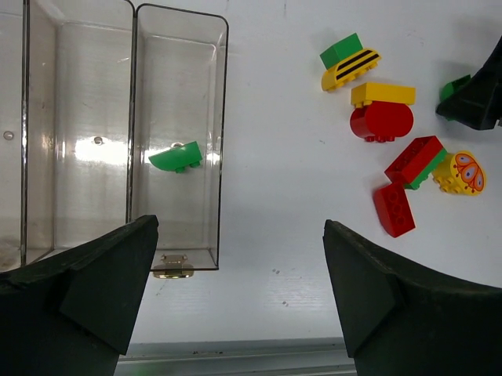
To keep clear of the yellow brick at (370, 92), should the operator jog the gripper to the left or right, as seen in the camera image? Left
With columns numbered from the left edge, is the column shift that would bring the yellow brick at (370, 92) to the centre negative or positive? Negative
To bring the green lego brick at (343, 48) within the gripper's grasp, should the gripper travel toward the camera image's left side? No
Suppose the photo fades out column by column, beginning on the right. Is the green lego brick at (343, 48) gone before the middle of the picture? Yes
